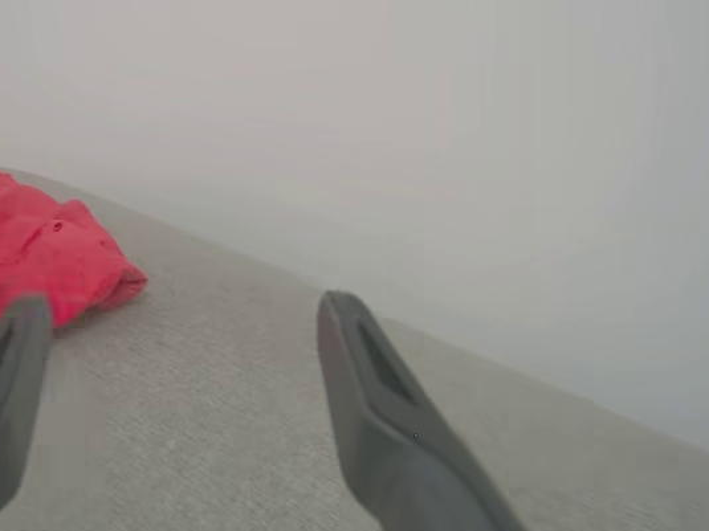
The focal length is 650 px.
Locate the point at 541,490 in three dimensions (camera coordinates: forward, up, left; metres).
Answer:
(0.323, -0.096, -0.076)

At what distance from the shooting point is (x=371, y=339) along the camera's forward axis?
98 mm

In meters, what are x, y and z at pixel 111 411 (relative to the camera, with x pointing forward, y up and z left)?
(0.291, -0.068, 0.109)

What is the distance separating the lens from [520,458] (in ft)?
1.112

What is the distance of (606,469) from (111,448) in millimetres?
226

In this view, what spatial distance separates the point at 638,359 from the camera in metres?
0.551

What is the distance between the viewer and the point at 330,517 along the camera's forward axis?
275 millimetres

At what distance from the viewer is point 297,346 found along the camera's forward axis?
14.55 inches

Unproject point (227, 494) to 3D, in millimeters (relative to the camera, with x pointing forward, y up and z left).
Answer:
(271, -93, 51)

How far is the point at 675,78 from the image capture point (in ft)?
1.553

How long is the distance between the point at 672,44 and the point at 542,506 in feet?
1.019

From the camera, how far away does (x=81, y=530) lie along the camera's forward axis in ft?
0.777

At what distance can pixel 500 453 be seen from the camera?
338 mm

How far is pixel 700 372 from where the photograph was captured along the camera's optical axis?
53.4cm
